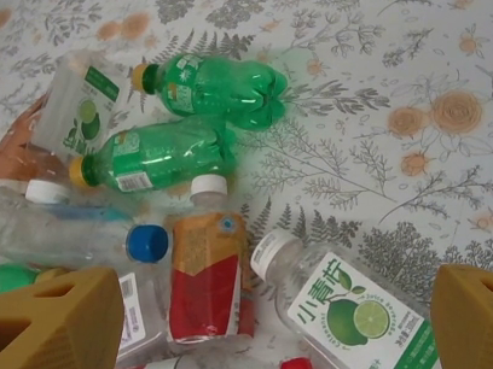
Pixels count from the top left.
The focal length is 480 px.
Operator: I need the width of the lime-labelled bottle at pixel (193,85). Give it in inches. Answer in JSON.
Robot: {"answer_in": 2.0}
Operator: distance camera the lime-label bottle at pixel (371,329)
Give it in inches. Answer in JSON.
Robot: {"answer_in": 11.8}
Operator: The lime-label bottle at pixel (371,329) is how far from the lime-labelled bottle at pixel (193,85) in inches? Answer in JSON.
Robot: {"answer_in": 9.6}
